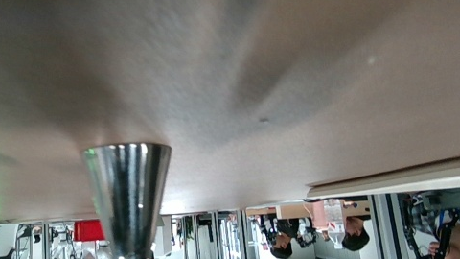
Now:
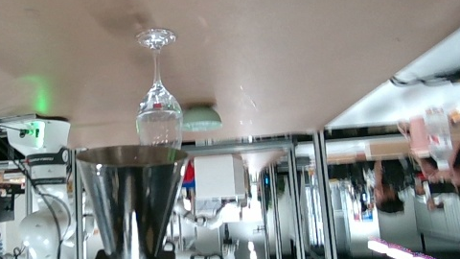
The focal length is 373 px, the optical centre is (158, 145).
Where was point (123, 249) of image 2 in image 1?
moved
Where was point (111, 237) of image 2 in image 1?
moved
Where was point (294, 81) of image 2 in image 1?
[229, 201]
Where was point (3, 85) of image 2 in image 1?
out of view
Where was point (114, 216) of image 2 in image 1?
moved
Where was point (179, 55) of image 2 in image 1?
hidden
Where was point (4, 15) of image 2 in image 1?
[2, 212]
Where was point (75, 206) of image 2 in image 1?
out of view
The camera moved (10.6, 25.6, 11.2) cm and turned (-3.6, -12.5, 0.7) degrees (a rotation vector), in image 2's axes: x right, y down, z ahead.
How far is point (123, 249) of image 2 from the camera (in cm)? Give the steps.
Same point in image 1: it moved, so can't triangulate
Estimated depth ~ 13.7 cm
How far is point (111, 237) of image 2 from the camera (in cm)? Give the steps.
Same point in image 1: it moved, so can't triangulate
Estimated depth ~ 13.7 cm
